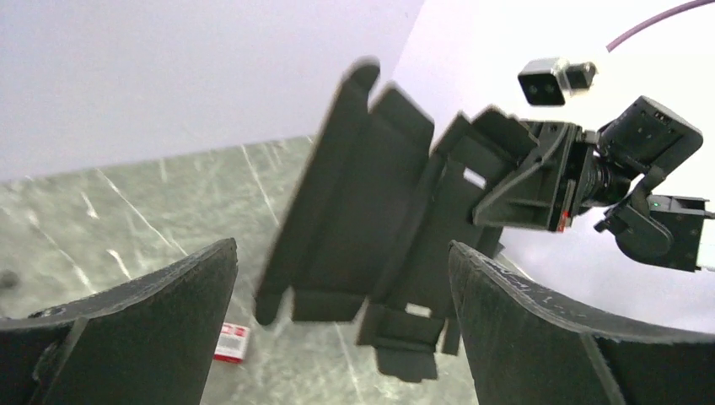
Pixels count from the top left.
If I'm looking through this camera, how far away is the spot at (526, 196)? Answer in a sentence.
Relative to the camera, the spot at (526, 196) sits at a depth of 32.7 cm.
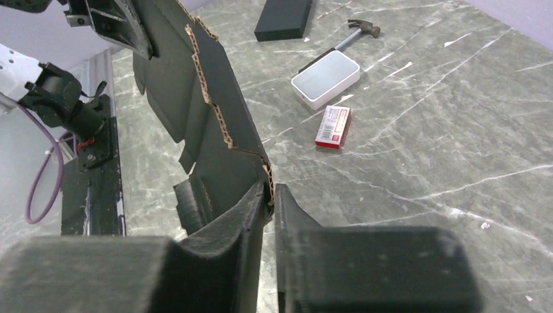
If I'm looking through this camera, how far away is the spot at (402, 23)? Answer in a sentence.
Relative to the camera, the spot at (402, 23) sits at a depth of 52.3 cm.
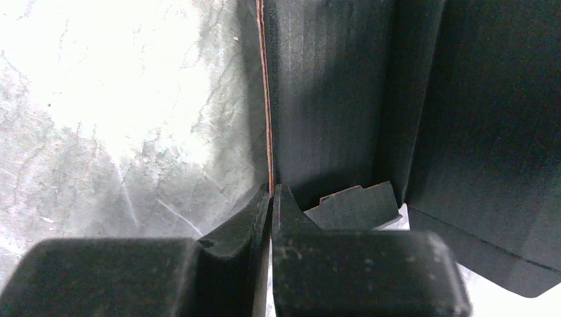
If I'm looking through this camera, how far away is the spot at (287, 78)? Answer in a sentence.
Relative to the camera, the spot at (287, 78) sits at a depth of 13.1 cm.
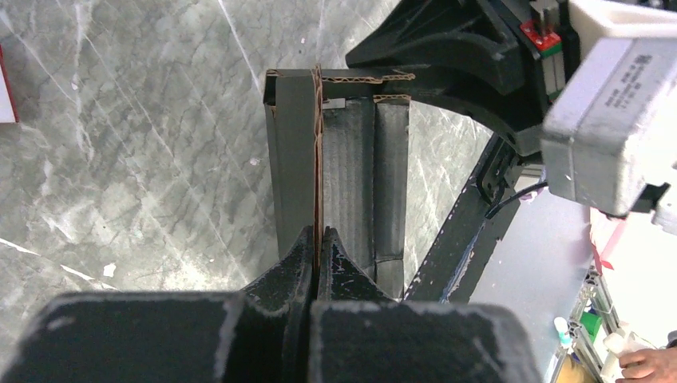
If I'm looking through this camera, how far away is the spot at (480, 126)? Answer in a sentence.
Relative to the camera, the spot at (480, 126) sits at a depth of 41.1 cm.
